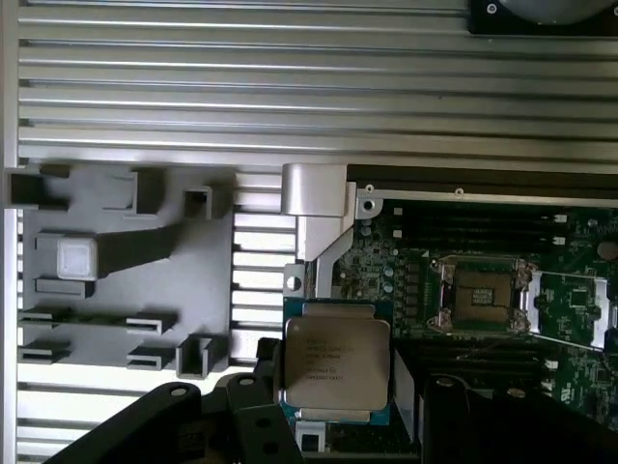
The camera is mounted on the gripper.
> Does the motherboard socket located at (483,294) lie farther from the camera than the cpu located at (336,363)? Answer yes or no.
Yes.
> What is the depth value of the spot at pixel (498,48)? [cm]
That's 37.2 centimeters.
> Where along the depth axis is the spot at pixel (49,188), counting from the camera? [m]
Close to 0.384 meters.
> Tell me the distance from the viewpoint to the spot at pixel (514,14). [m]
The depth is 0.361 meters.
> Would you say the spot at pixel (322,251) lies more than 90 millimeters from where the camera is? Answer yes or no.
Yes.
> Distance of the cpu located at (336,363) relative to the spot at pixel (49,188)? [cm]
About 38.0 centimeters.
